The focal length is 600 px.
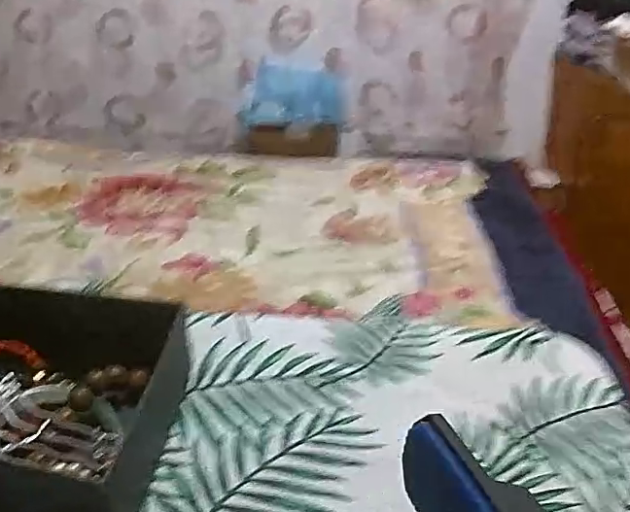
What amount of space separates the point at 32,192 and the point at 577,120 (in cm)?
174.7

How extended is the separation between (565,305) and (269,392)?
2.557ft

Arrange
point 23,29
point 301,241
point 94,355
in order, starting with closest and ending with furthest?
point 94,355 < point 301,241 < point 23,29

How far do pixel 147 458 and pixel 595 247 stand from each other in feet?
6.087

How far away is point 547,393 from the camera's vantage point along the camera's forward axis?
0.347 meters

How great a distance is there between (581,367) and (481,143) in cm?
193.0

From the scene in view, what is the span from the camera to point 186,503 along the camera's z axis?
0.263 metres

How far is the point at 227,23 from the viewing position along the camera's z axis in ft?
6.574

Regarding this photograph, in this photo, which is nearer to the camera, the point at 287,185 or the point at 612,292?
the point at 287,185

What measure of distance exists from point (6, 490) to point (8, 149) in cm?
139.6

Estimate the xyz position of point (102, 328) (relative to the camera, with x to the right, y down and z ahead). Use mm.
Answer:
(-117, 41, 316)

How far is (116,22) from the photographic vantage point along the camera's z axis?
6.432 feet

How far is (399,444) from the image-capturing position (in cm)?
30.8

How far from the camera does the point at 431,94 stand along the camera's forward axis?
2.105 metres

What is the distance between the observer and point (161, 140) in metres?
2.171

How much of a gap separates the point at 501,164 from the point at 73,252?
107.7cm

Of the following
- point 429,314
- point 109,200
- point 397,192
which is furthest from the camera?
point 397,192

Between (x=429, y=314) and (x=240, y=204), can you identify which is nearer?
(x=429, y=314)

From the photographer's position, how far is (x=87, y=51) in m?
1.995

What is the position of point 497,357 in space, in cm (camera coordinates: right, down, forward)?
(12.0, 6.3, 37.3)

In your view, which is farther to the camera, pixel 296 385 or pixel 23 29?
pixel 23 29

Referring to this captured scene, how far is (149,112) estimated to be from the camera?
83.55 inches

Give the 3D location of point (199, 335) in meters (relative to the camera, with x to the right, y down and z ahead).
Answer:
(-0.072, 0.050, 0.371)
